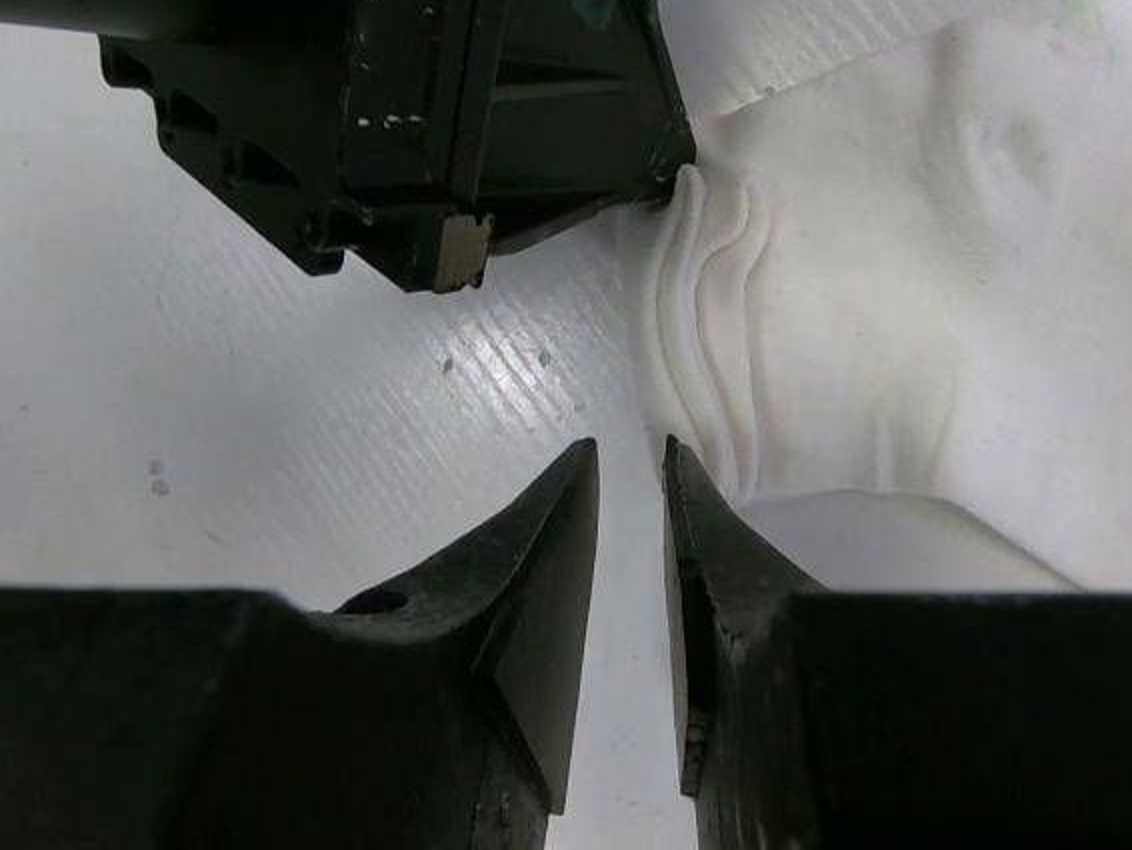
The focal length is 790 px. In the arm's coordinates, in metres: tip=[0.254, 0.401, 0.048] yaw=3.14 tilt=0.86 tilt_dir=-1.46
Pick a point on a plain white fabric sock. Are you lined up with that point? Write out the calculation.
Plain white fabric sock: pixel (963, 271)
Spot straight below the gripper: (655, 441)
Offset right in the picture: about 0.069 m
Offset up in the picture: about 0.039 m
Picture right, in the arm's axes = (cos(yaw), sin(yaw)) = (cos(3.14), sin(3.14)) = (-1.000, 0.002)
Picture up, in the arm's axes = (-sin(yaw), cos(yaw)) = (-0.002, -1.000)
Move = offset right * picture right + offset up * picture up = 0.069 * (-1.000, 0.002) + 0.039 * (-0.002, -1.000) = (-0.069, -0.039) m
New position = tip + move = (0.254, 0.401) + (-0.069, -0.039) = (0.185, 0.362) m
Length of the move = sqrt((-0.069)^2 + (-0.039)^2) = 0.079 m
Lined up (within 0.02 m)? 0.079 >= 0.02, so no
